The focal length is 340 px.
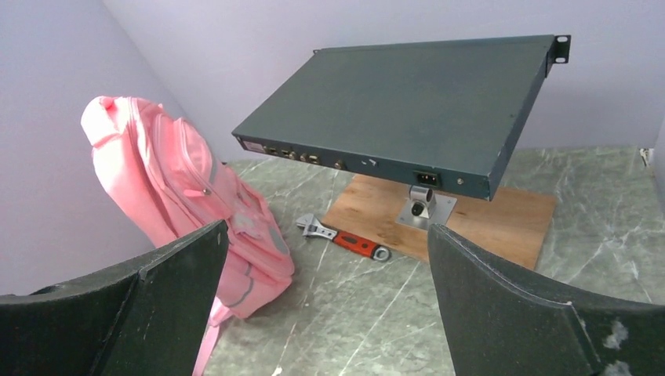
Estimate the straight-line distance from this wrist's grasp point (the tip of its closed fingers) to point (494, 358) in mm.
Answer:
83

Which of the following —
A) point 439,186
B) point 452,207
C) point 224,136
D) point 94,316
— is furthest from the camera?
point 224,136

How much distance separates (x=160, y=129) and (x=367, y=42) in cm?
44.0

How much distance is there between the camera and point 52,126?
76.9 centimetres

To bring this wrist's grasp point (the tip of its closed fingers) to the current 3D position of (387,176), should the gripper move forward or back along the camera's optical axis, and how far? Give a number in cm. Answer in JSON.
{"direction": "forward", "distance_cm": 28.5}

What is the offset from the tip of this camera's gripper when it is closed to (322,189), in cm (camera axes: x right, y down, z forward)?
(-3.7, -0.9, 75.3)

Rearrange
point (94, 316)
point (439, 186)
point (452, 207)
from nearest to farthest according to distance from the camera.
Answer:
point (94, 316), point (439, 186), point (452, 207)

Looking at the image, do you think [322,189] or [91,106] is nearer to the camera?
[91,106]

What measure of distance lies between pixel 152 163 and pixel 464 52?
495mm

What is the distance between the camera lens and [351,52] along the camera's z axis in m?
0.665

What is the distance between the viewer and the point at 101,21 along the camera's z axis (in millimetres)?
859

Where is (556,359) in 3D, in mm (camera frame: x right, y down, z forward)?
(39, 31, 61)

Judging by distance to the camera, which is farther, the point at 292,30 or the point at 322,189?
the point at 322,189

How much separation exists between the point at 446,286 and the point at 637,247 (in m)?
0.620

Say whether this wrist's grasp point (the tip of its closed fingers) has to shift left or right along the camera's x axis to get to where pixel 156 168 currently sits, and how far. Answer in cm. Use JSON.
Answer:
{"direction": "left", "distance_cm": 25.7}

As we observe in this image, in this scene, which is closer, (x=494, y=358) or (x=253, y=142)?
(x=494, y=358)

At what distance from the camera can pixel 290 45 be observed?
779mm

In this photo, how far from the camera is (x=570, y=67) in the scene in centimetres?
62.2

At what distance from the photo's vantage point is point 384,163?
419 mm

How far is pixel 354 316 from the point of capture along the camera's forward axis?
2.023 ft

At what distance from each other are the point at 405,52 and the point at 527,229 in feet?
1.269

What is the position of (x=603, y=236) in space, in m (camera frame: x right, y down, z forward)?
(0.453, 0.086, 0.575)

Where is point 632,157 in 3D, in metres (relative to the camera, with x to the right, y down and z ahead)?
(0.582, -0.057, 0.666)

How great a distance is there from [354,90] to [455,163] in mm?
252

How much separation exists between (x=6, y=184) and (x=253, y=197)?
1.645 ft

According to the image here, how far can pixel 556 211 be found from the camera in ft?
2.089

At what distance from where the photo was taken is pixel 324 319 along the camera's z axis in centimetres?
63.2
